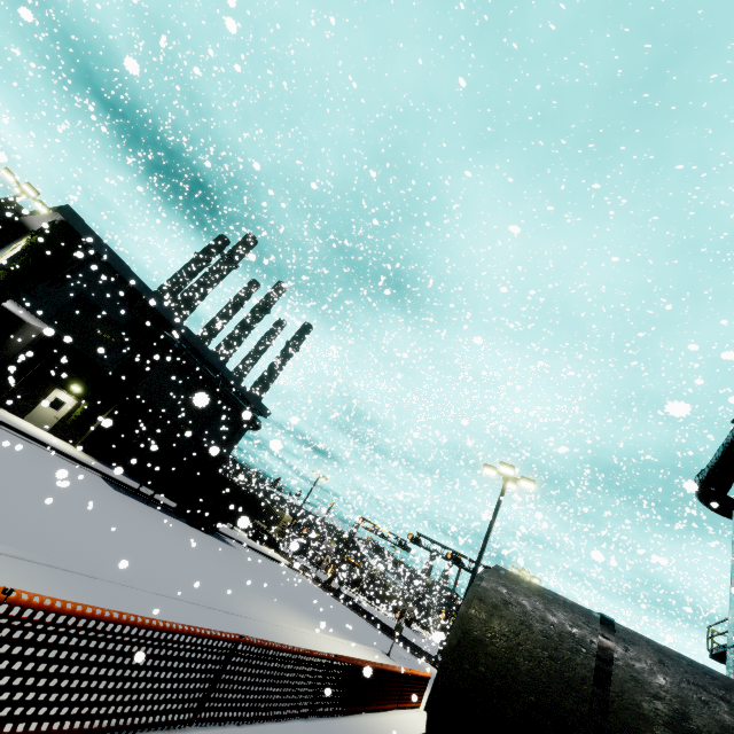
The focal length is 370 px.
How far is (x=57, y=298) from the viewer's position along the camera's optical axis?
22188 mm

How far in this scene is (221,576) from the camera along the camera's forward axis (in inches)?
627

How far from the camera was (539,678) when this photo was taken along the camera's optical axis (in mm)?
3275

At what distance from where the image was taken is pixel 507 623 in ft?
12.0

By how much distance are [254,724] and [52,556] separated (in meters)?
5.62

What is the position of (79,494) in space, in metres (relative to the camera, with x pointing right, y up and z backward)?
(-11.29, -5.03, -14.42)

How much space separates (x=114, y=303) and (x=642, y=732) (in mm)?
29811

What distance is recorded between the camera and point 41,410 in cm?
2259

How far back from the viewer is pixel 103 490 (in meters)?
18.2

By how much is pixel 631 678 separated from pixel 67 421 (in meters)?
29.8

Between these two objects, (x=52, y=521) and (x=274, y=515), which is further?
(x=274, y=515)

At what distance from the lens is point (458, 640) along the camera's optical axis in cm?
363

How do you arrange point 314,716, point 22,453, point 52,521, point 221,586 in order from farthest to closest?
point 22,453 → point 221,586 → point 52,521 → point 314,716

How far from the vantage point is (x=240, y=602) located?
536 inches

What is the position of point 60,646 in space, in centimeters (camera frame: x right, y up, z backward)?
(-288, -262, -345)

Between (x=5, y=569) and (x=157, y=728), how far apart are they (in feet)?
11.9

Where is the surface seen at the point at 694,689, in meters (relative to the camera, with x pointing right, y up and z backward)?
(2.76, -2.72, -3.10)

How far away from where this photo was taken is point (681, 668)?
329 centimetres

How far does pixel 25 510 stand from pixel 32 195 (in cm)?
1899

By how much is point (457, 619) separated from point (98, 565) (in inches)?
366

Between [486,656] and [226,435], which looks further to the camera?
[226,435]

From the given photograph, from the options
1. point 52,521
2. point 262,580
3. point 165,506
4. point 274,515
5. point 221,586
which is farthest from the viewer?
point 274,515

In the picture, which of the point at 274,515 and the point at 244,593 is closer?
the point at 244,593
